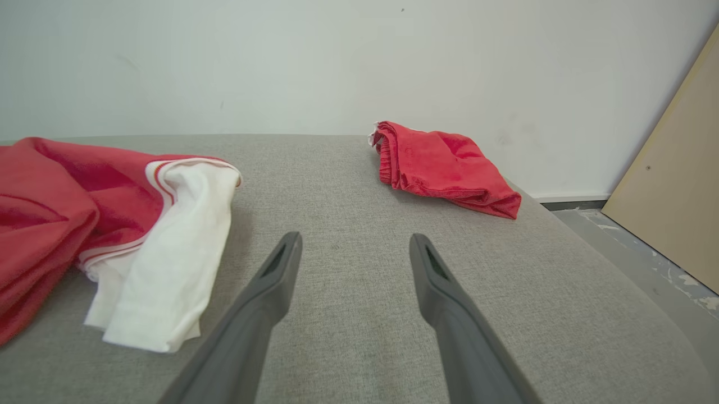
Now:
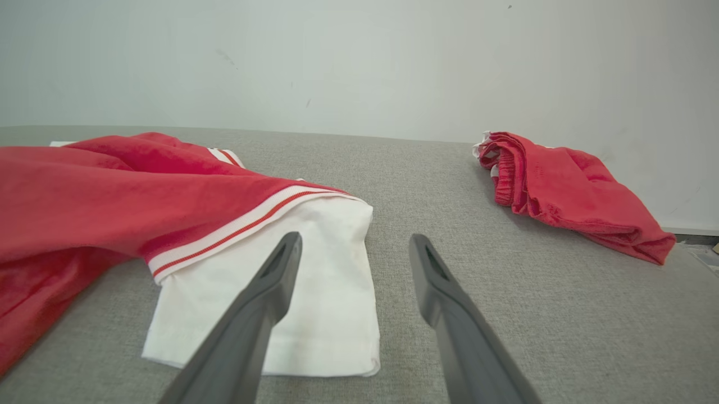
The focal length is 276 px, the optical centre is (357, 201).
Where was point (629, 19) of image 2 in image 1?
[506, 20]
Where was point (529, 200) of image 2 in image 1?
[401, 176]
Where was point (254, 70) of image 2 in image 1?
[161, 75]
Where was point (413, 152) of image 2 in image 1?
[316, 145]
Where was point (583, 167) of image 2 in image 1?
[455, 147]
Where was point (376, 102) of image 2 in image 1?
[293, 103]
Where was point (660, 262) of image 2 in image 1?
[514, 217]
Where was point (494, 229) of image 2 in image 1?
[376, 204]
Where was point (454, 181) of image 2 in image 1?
[349, 167]
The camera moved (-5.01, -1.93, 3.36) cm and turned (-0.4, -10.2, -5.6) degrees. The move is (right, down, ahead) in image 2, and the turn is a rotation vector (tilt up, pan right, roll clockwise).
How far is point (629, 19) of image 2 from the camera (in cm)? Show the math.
In image 1: (506, 20)
Lens distortion: too large to triangulate
Depth by eye: about 47.8 cm
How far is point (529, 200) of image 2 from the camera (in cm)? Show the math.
In image 1: (401, 176)
Lens distortion: small
Without the rotation = (401, 176) rotated by (0.4, 10.2, 5.6) degrees = (456, 180)
Shift in x = 456 - 529 = -73 px
Pixels from centre = 456 - 357 = 99 px
Depth = (focal length * move right - pixels from centre * move ahead) / shift = (276 * (-5.01) - 99 * 3.36) / (-73) = (-1382.76 - 332.64) / (-73) = -1715.4 / (-73) = 23.5 cm
